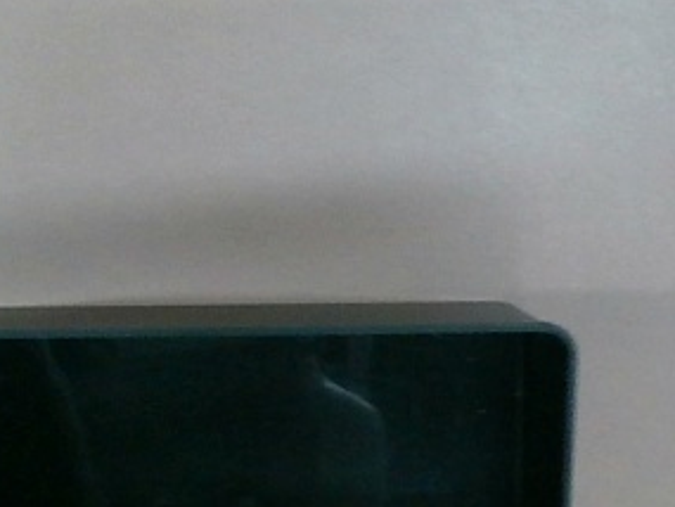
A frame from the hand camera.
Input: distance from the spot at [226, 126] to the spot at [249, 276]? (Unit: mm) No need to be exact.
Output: Roughly 77 millimeters.
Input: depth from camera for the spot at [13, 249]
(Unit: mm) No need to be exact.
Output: About 495 millimeters from the camera.
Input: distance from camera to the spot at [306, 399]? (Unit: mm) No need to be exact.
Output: Around 472 millimeters.
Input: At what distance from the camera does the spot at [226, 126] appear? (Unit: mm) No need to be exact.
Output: The depth is 479 millimeters.
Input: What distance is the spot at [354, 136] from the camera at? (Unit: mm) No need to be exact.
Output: 474 millimeters or so.
